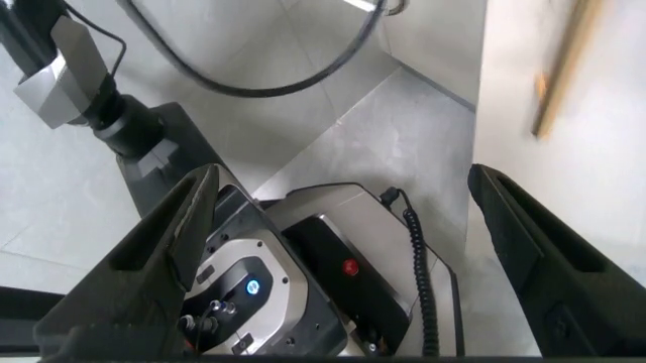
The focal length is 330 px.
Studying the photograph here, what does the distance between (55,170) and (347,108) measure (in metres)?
0.74

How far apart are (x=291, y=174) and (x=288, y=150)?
0.09 metres

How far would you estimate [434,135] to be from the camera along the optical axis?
0.90 m

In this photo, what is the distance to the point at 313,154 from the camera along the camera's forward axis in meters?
1.04

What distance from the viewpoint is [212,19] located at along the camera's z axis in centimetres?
63.1

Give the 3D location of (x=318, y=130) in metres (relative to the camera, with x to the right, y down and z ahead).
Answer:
(-0.015, -0.151, 1.011)

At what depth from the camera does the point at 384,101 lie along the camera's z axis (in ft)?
3.29

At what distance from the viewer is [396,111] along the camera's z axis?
3.196 feet

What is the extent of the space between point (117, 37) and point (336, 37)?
0.46m

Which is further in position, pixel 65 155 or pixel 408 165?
pixel 408 165

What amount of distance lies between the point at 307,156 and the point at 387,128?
261 mm

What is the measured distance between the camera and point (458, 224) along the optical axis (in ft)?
2.57

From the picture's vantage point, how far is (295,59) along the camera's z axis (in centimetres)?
78.1

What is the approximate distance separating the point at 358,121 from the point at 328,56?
24.2cm

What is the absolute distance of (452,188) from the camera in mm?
818

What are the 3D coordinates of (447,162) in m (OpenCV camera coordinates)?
(0.319, -0.044, 0.851)

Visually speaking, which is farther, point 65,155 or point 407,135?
point 407,135

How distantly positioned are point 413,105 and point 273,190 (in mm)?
501

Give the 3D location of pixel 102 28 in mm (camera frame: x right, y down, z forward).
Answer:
(-386, -265, 574)

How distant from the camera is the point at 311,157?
104.1 centimetres

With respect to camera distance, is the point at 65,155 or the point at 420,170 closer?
the point at 65,155
